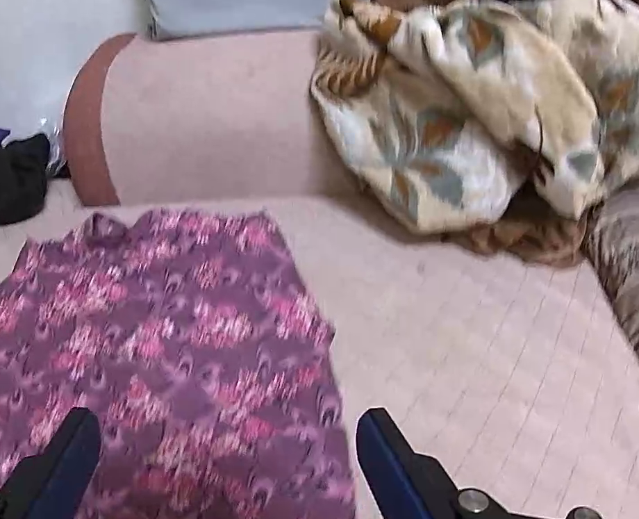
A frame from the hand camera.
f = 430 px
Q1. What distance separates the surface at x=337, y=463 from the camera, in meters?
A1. About 0.31m.

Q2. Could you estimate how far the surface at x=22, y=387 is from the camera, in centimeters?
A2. About 33cm.

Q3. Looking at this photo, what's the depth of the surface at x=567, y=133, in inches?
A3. About 16in.

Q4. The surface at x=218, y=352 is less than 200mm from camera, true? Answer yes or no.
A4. No.

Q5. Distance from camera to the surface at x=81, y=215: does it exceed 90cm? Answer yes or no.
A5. No.

